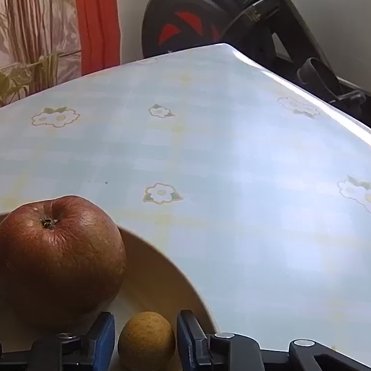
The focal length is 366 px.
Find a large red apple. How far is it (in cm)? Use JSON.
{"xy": [58, 256], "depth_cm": 15.0}
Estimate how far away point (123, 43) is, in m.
1.061
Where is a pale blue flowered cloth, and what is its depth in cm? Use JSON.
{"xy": [259, 195], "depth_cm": 25.8}
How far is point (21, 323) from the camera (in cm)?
18.6
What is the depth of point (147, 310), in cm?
18.6
